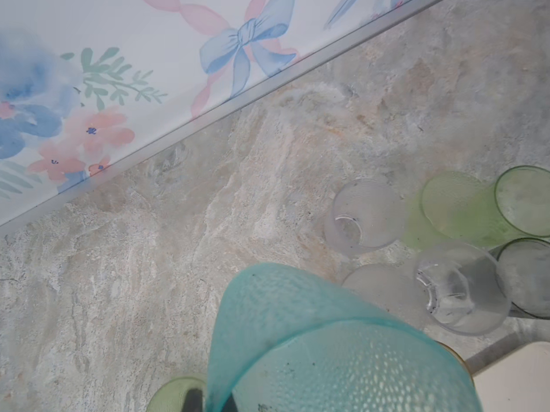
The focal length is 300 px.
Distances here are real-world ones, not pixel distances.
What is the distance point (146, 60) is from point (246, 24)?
0.141 metres

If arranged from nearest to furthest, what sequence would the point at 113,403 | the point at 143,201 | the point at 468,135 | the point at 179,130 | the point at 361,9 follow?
the point at 113,403
the point at 143,201
the point at 179,130
the point at 468,135
the point at 361,9

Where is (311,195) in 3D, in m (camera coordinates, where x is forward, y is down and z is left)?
(0.431, -0.011, -0.044)

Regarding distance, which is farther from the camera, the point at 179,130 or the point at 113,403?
the point at 179,130

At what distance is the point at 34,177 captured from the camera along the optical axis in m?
0.360

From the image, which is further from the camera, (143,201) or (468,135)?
(468,135)

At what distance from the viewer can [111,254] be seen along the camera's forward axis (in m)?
0.370

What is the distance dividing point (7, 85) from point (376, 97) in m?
0.473

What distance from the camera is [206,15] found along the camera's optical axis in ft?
1.180

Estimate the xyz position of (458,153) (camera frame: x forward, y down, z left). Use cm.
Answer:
(47.3, -6.3, -24.0)

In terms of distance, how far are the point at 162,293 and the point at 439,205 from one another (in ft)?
1.095

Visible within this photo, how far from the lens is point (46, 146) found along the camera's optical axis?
0.341 meters

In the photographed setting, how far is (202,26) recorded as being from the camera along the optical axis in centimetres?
36.7

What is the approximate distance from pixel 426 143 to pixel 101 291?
48.6 cm

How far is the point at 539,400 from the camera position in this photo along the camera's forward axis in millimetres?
370

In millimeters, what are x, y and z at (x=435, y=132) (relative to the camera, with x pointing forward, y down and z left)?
(482, -92, -215)

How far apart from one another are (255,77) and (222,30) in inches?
4.41

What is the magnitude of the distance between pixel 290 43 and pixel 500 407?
0.505m

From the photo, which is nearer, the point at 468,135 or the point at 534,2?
the point at 468,135

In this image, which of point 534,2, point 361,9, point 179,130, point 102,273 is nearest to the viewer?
point 102,273

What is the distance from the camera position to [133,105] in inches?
15.09

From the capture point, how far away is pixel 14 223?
1.208 ft

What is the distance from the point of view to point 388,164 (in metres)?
0.458
